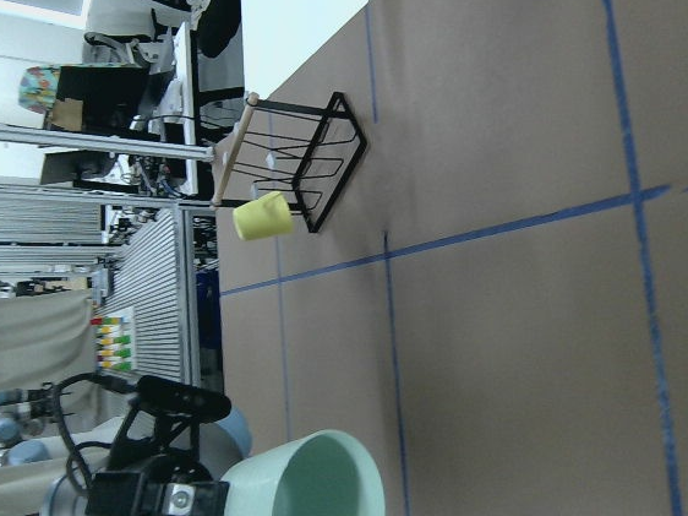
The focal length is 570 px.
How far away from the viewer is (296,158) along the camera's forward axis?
106.8 centimetres

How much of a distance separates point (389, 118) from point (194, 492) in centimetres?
62.2

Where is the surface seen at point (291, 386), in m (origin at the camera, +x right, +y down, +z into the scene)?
(-0.105, 0.259, 1.144)

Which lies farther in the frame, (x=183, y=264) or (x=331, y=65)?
(x=183, y=264)

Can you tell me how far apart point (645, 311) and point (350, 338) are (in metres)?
0.52

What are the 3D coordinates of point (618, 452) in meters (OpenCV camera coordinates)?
(0.255, 0.181, 0.518)

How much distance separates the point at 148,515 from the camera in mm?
346

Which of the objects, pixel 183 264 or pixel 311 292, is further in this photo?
pixel 183 264

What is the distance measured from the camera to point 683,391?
0.47 metres

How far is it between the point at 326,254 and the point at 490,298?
16.17 inches

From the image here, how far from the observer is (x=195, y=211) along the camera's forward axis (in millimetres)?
2172

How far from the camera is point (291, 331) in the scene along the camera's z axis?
114.1cm

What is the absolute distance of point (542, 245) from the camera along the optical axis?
0.59 meters

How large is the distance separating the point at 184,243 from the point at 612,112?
1.84 metres

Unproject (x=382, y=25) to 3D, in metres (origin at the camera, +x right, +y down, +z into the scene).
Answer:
(0.058, -0.350, 0.851)

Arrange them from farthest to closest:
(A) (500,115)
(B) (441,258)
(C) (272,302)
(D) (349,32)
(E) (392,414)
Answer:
(C) (272,302) > (D) (349,32) > (E) (392,414) > (B) (441,258) > (A) (500,115)

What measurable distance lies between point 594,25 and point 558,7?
2.04 inches

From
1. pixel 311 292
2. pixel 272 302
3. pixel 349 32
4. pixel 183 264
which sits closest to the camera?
pixel 349 32

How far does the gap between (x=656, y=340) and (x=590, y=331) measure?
66 millimetres

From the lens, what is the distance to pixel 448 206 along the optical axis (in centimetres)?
72.4

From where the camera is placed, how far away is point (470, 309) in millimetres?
689

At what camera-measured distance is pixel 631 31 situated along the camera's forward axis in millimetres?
505
